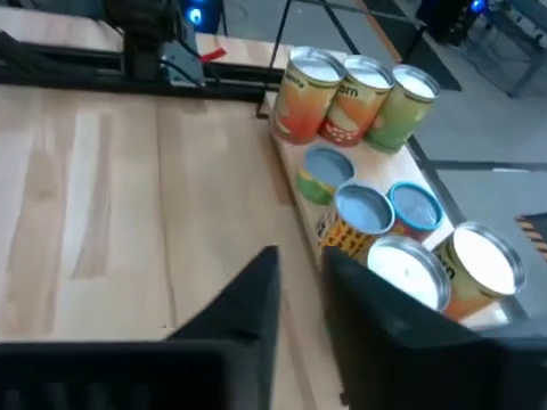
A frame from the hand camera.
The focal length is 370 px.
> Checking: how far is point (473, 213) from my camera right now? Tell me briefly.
183.2 cm.
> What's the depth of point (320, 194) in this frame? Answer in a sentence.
I'd say 41.7 cm.
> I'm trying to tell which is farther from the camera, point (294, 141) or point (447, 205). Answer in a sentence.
That would be point (447, 205).
